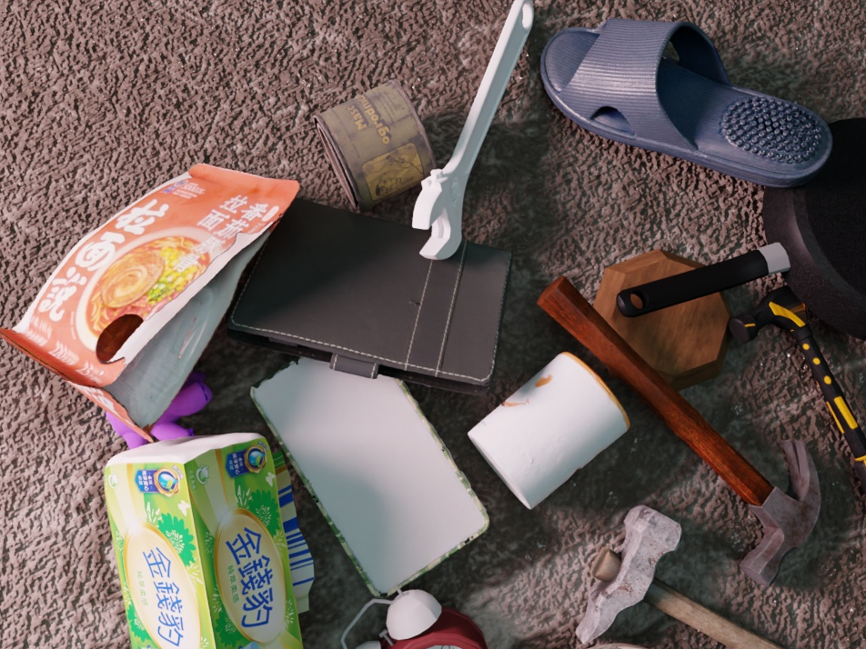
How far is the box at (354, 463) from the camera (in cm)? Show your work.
Edge pixels: (301, 358), (434, 568)
Physical size: about 20.4 cm
Apparent size = sqrt((434 - 301)^2 + (568 - 358)^2) = 249 px
Focal length: about 830 px
Distance = focal length * physical size / apparent size = 830 * 20.4 / 249 = 68.0 cm
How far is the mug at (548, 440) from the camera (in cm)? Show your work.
Edge pixels: (495, 472), (604, 383)
Physical size: about 11.5 cm
Apparent size = sqrt((604 - 495)^2 + (472 - 383)^2) = 141 px
Distance = focal length * physical size / apparent size = 830 * 11.5 / 141 = 67.7 cm
